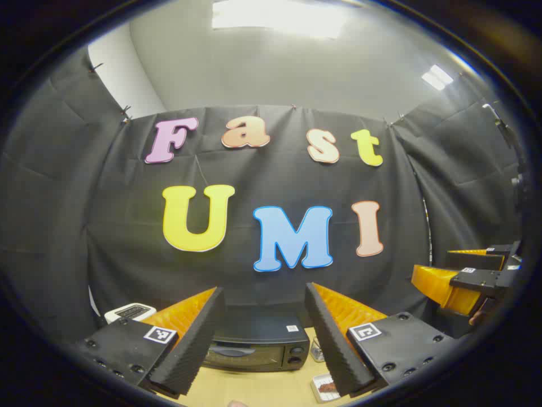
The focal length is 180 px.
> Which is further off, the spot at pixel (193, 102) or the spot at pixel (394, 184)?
the spot at pixel (193, 102)
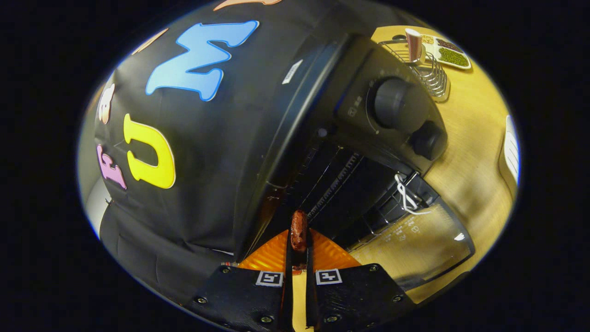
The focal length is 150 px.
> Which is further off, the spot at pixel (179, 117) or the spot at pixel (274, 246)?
the spot at pixel (179, 117)
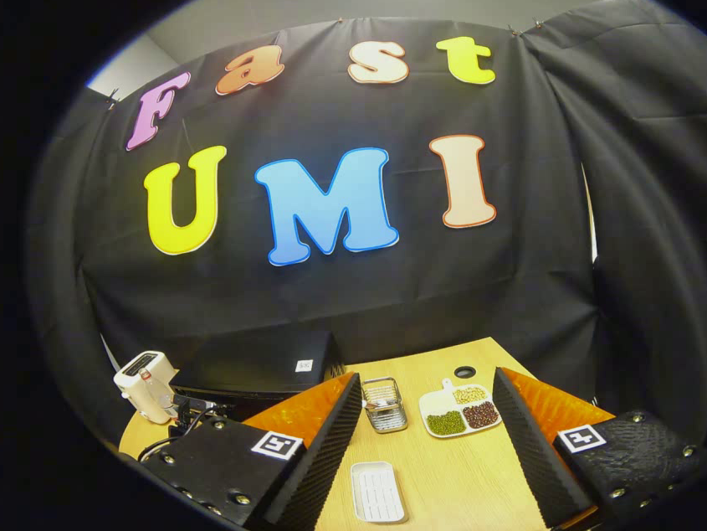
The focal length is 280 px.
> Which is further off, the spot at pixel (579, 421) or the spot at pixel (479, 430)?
the spot at pixel (479, 430)
